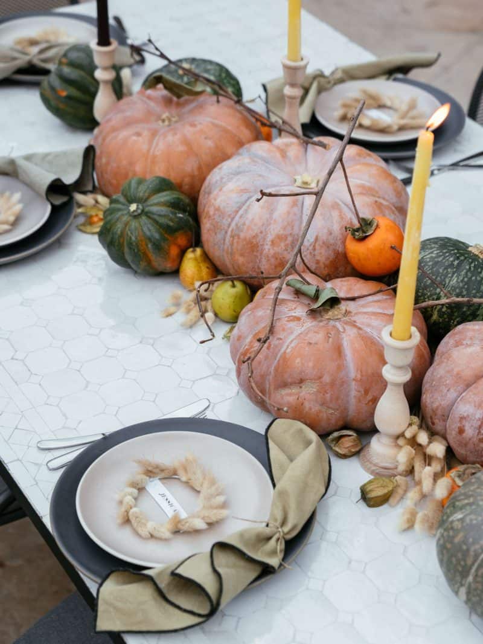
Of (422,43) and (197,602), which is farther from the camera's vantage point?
(422,43)

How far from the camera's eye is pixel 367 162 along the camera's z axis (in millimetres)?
1532

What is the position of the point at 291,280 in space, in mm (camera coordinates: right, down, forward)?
(79, -65, 1298)

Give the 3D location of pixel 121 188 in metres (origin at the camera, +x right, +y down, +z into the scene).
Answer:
(-0.24, -0.26, 1.65)

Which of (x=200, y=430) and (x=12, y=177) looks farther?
(x=12, y=177)

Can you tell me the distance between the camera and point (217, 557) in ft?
3.22

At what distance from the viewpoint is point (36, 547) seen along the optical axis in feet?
7.23

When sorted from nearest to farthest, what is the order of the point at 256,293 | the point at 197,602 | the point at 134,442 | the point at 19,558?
the point at 197,602 → the point at 134,442 → the point at 256,293 → the point at 19,558

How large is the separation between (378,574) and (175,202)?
813mm

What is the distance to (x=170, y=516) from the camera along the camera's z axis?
1106mm

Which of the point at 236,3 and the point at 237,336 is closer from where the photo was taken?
the point at 237,336

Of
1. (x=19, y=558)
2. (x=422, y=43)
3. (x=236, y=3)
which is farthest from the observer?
(x=422, y=43)

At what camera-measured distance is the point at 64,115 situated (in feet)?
6.69

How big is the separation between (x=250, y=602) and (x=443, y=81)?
3.94 metres

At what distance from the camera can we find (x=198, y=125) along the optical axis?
5.64 feet

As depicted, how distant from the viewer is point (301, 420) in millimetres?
1213

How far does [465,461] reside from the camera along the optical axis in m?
1.15

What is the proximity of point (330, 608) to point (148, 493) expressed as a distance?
29 centimetres

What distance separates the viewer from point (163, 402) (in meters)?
1.33

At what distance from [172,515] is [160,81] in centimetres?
104

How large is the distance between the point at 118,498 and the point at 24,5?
2.34 metres

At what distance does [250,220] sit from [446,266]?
1.13 ft

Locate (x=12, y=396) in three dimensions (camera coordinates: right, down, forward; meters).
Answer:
(-0.37, 0.12, 1.34)
